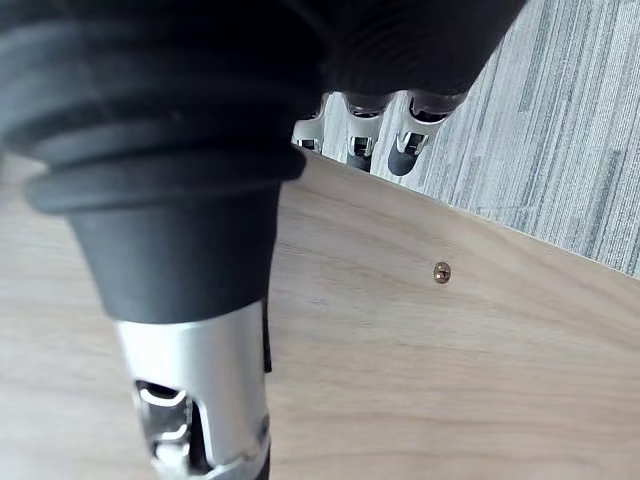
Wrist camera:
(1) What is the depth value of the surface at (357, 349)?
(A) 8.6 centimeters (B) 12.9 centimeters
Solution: (B) 12.9 centimeters
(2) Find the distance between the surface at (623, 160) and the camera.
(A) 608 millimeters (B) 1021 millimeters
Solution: (A) 608 millimeters
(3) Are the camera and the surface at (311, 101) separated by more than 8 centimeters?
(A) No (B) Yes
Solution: (A) No
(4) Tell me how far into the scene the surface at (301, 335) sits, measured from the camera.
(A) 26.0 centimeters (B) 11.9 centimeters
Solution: (B) 11.9 centimeters
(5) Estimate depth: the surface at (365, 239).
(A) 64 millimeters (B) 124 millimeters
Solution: (B) 124 millimeters
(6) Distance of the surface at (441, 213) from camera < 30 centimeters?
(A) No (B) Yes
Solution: (B) Yes
